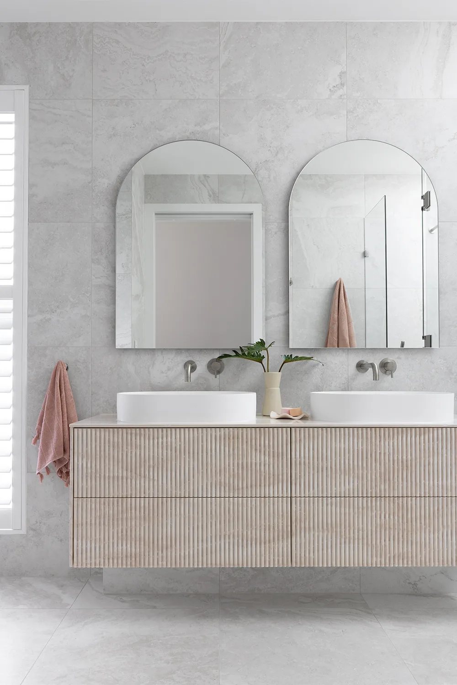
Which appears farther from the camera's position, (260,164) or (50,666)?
(260,164)

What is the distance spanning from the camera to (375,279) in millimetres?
2342

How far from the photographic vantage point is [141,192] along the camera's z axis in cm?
235

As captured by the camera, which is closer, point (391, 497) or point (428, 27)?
point (391, 497)

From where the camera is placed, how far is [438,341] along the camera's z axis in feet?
7.67

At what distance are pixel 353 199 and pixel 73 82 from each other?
1.36 metres

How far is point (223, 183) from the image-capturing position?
235cm

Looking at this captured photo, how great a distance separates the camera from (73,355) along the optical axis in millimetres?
2357

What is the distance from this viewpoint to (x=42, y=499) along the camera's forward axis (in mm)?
2344

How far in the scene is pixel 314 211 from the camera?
7.71 feet

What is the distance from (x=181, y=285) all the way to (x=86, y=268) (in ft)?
1.43

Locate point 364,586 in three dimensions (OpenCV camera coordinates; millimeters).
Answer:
(579, 1039, 2246)

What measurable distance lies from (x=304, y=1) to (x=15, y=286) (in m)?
1.75

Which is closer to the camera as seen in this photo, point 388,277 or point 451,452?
point 451,452

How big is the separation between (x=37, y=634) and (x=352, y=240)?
1.98 metres

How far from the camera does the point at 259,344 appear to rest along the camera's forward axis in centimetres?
220

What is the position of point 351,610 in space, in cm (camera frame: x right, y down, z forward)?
(48, 105, 206)

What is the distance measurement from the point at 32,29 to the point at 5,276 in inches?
44.5

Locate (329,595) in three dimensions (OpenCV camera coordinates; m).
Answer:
(0.43, 1.06, 2.21)

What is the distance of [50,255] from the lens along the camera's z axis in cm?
236

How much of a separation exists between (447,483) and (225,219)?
1399mm
